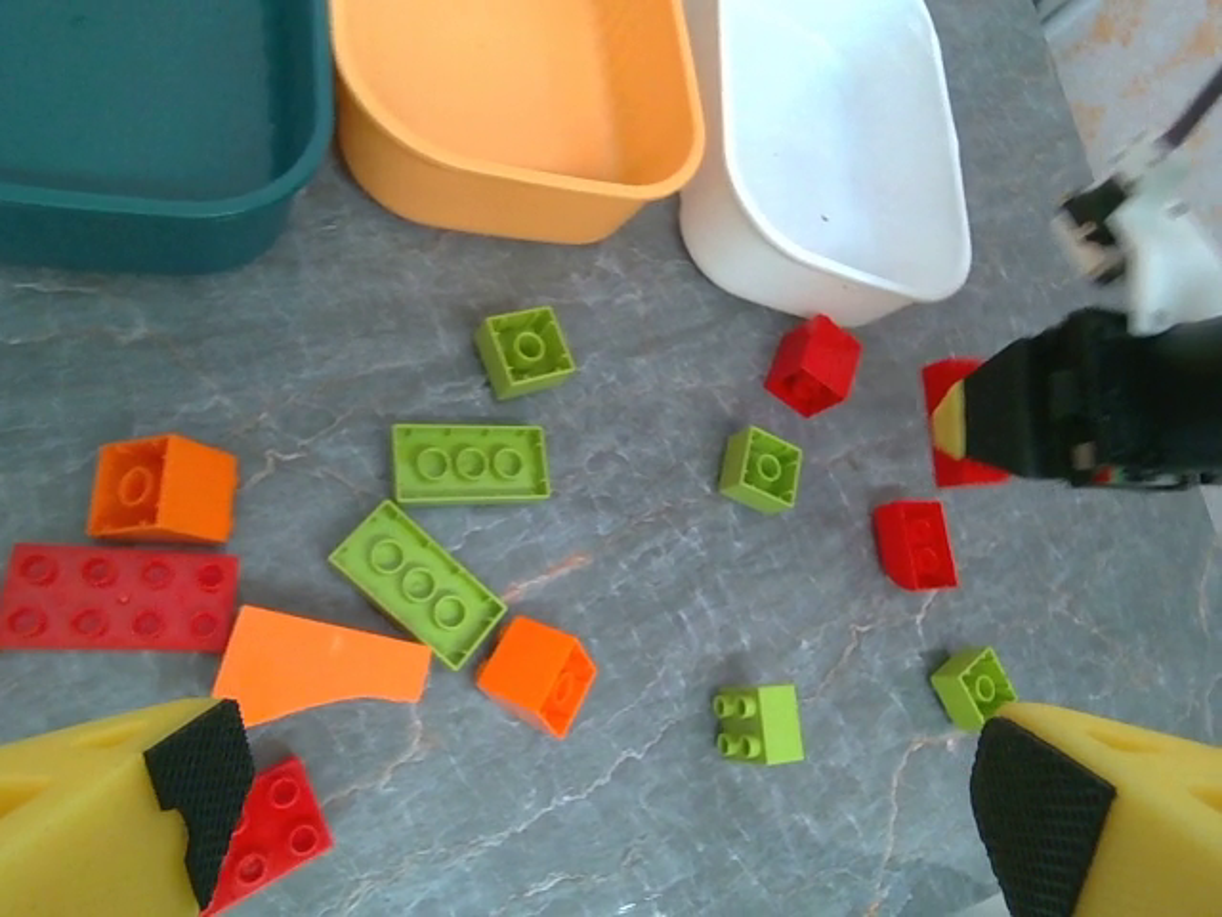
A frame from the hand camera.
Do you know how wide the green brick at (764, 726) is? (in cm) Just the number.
3.6
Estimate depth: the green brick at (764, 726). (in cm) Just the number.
31.1
